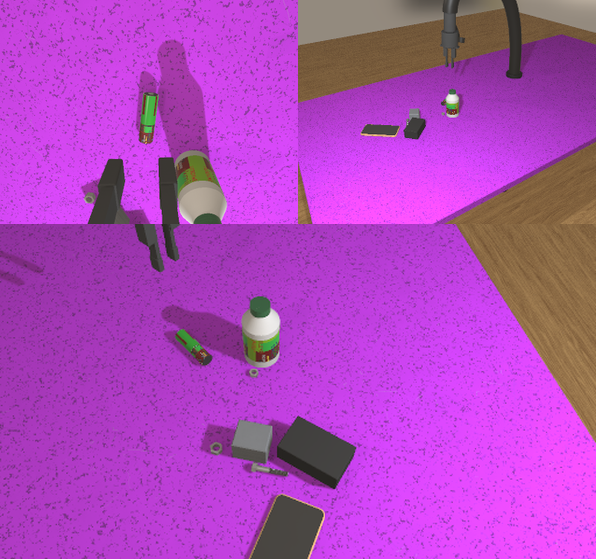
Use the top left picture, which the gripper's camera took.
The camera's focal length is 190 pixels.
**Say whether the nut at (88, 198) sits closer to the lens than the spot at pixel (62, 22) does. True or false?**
False

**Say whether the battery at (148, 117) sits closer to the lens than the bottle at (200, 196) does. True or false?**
False

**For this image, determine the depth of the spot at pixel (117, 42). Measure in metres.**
Around 0.252 m

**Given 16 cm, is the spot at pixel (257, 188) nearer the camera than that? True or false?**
False

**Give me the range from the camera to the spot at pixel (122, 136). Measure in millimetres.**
Around 295 mm

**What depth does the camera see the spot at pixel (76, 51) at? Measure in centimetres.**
Around 25.9 cm

